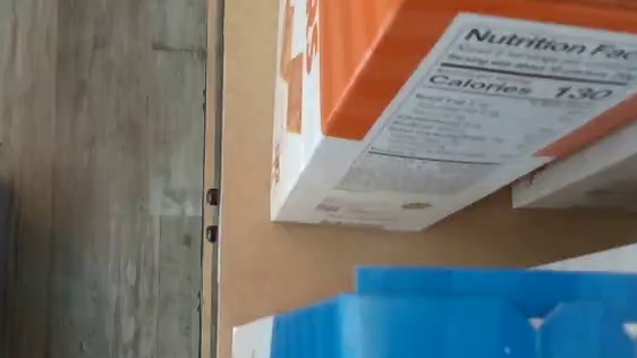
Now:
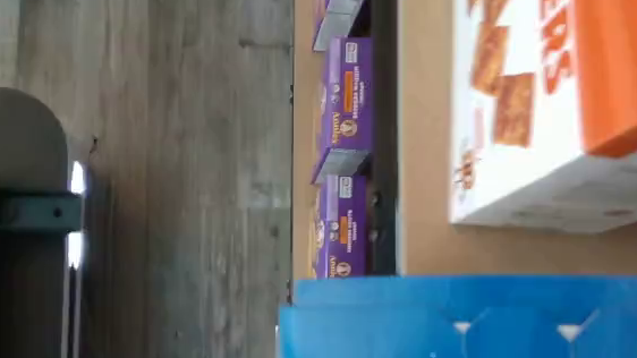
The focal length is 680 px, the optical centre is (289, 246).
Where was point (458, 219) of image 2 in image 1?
[275, 215]
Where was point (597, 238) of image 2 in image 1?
[424, 237]
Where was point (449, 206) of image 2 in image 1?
[270, 203]
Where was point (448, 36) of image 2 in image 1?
[274, 25]
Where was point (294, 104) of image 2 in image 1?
[206, 110]
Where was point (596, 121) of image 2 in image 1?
[327, 98]
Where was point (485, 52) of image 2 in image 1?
[285, 37]
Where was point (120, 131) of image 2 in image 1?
[25, 136]
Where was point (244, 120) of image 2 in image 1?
[156, 126]
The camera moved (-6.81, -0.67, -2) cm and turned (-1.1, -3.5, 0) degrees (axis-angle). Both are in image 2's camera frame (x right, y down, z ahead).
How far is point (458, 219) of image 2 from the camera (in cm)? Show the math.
In image 1: (275, 215)
Lens distortion: small
Corrected for the turn = (275, 215) rotated by (1.1, 3.5, 0) degrees = (317, 202)
Parallax in x = 317 - 458 = -141 px
Pixels from centre = 317 - 289 = 28 px
Depth = (focal length × move right - pixels from centre × move ahead) / parallax = (680 × (-6.81) - 28 × (-2)) / (-141) = (-4630.8 - (-56)) / (-141) = -4574.8 / (-141) = 32.4 cm
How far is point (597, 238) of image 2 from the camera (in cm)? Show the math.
In image 1: (424, 237)
Lens distortion: small
Corrected for the turn = (424, 237) rotated by (1.1, 3.5, 0) degrees = (468, 224)
Parallax in x = 468 - 597 = -129 px
Pixels from centre = 468 - 289 = 179 px
Depth = (focal length × move right - pixels from centre × move ahead) / parallax = (680 × (-6.81) - 179 × (-2)) / (-129) = (-4630.8 - (-358)) / (-129) = -4272.8 / (-129) = 33.1 cm
